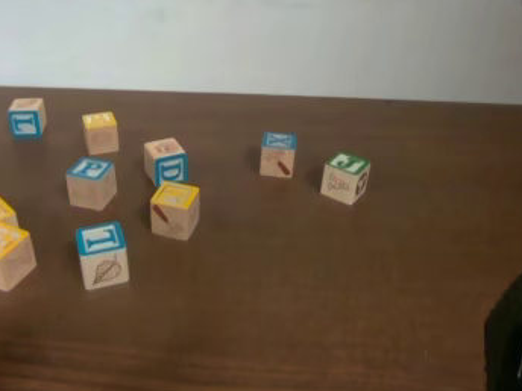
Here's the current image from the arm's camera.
Prompt: Please say distance from gripper finger tip until the yellow block at x=176, y=194.
(A) 282 mm
(B) 146 mm
Response: A

